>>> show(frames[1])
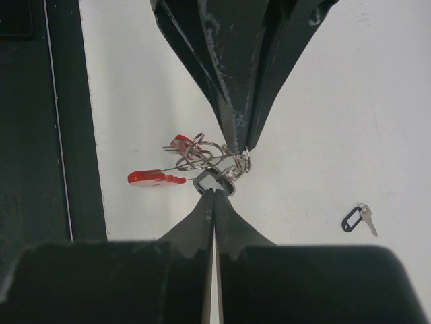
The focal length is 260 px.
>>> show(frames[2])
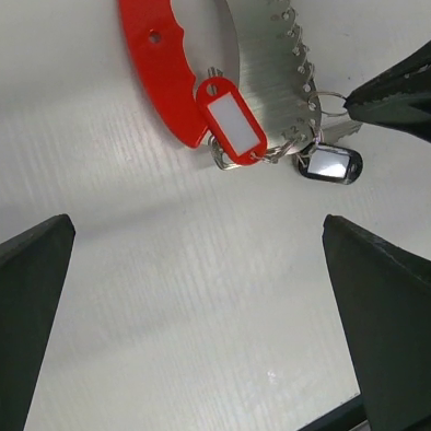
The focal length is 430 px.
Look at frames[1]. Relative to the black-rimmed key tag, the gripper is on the left.
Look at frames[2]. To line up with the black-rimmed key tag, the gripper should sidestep right.
